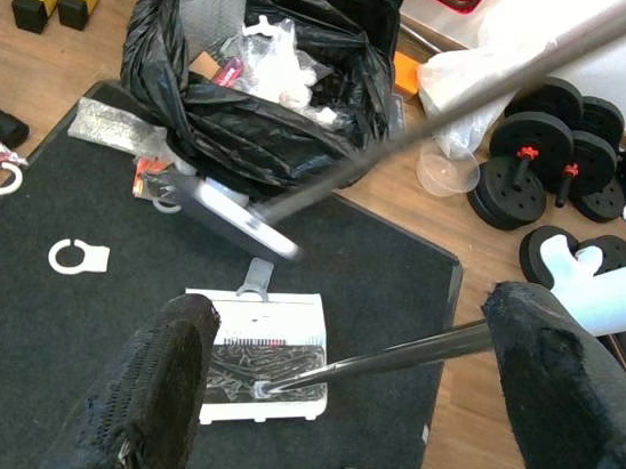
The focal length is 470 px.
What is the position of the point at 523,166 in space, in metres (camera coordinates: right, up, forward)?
(0.550, 0.179, 1.176)

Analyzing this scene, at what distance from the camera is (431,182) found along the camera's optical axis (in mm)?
1163

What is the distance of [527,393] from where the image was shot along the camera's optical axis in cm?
8.1

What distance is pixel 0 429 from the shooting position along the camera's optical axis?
0.698 m

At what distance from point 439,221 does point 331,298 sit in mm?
372

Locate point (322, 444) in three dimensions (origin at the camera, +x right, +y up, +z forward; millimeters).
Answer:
(19, -375, 824)

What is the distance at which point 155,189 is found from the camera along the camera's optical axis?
0.911m

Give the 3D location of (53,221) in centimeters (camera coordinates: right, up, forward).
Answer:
(-46.7, 2.3, 84.1)

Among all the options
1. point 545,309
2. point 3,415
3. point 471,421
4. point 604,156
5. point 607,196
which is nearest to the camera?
point 545,309

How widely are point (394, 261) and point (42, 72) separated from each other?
0.844m

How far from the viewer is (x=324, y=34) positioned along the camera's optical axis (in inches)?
36.19

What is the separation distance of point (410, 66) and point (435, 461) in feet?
3.226

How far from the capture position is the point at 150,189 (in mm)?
907

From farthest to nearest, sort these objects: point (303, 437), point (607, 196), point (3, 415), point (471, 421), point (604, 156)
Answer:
point (607, 196)
point (604, 156)
point (471, 421)
point (303, 437)
point (3, 415)

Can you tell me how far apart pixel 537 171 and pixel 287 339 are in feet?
2.840

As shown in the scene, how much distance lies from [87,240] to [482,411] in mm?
861

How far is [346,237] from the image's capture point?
101.9cm

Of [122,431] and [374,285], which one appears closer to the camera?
[122,431]

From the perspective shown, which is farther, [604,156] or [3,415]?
[604,156]

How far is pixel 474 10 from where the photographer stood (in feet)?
4.008

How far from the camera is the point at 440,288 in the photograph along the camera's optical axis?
1.045m

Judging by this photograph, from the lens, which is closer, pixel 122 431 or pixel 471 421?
pixel 122 431
